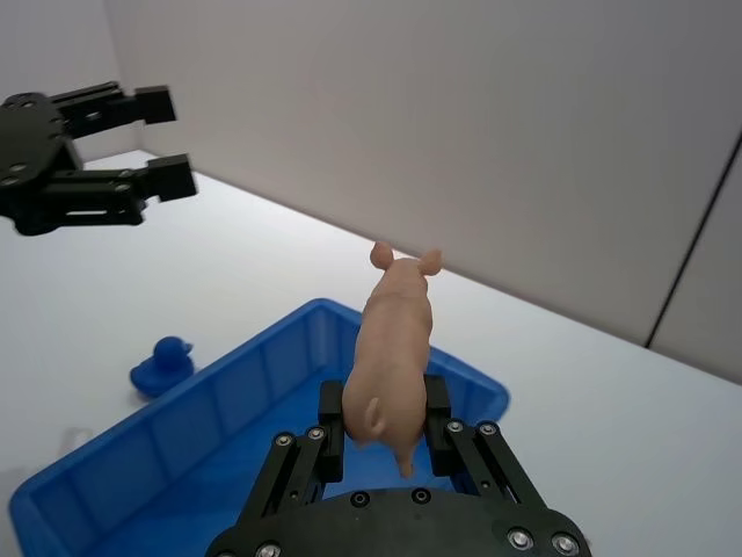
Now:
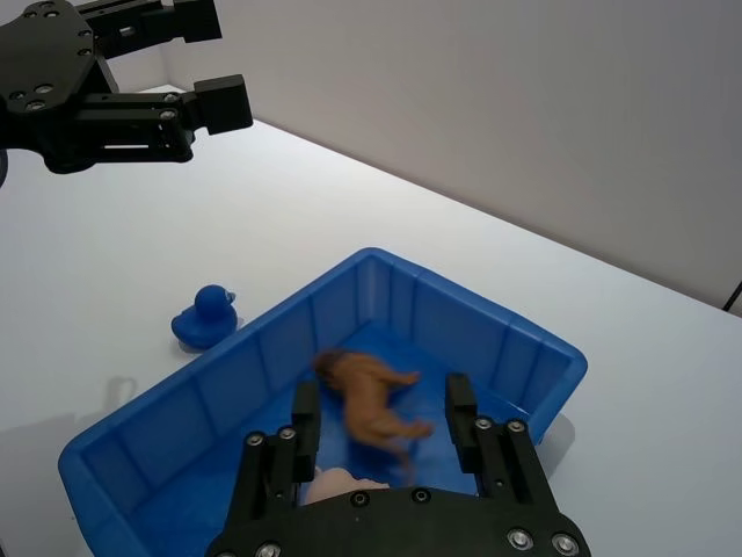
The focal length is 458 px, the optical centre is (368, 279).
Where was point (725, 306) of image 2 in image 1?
[645, 343]
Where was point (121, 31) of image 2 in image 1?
[88, 116]
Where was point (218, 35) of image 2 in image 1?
[173, 118]
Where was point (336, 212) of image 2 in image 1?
[293, 267]
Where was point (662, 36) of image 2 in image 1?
[564, 114]
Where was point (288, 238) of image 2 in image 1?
[246, 291]
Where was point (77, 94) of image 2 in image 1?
[46, 171]
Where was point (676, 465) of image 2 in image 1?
[598, 489]
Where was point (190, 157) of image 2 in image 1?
[142, 221]
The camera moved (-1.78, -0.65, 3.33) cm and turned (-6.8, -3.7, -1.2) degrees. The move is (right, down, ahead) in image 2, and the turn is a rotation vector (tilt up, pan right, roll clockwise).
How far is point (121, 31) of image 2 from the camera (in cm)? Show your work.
Same point in image 1: (88, 116)
Lens distortion: small
With the camera's turn undone = (88, 116) rotated by (6.8, 3.7, 1.2) degrees = (118, 53)
Parallax in y = 53 - 31 = 22 px
Pixels from centre = 53 - 279 = -226 px
Depth = (focal length * move down - pixels from centre * move ahead) / parallax = (458 * (-0.65) - (-226) * 3.33) / 22 = (-297.7 - (-752.58)) / 22 = 454.88 / 22 = 20.7 cm
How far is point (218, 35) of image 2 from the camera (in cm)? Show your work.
Same point in image 1: (173, 118)
Lens distortion: small
With the camera's turn undone = (173, 118) rotated by (6.8, 3.7, 1.2) degrees = (202, 55)
Parallax in y = 55 - 35 = 20 px
Pixels from centre = 55 - 279 = -224 px
Depth = (focal length * move down - pixels from centre * move ahead) / parallax = (458 * (-0.65) - (-224) * 3.33) / 20 = (-297.7 - (-745.92)) / 20 = 448.22 / 20 = 22.4 cm
